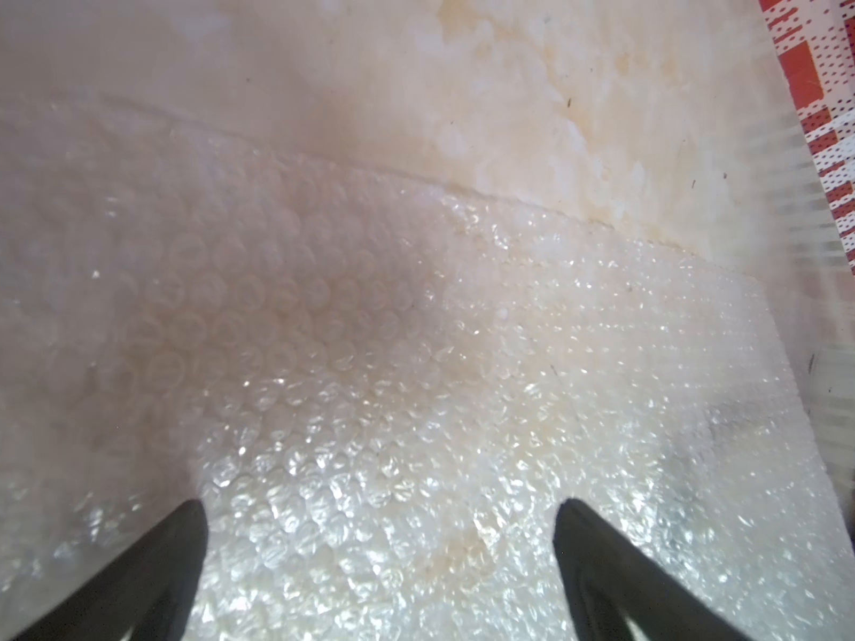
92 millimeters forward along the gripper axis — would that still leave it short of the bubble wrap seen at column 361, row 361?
Nope

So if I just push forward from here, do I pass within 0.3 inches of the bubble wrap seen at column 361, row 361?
Nope

